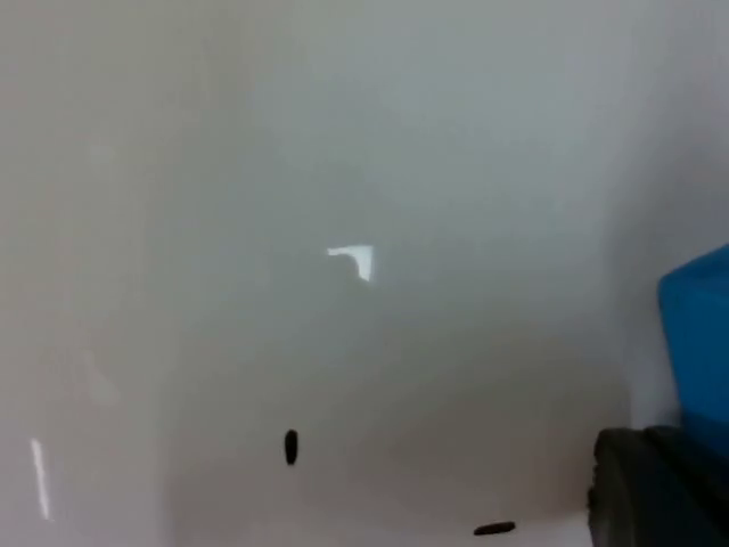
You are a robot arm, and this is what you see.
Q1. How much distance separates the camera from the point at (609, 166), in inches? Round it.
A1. Around 5in.

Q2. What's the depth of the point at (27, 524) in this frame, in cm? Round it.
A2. About 10cm from the camera.

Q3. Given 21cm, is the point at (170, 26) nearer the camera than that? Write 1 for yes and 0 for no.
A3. 1

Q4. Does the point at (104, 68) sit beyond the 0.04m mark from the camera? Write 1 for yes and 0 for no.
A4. 1

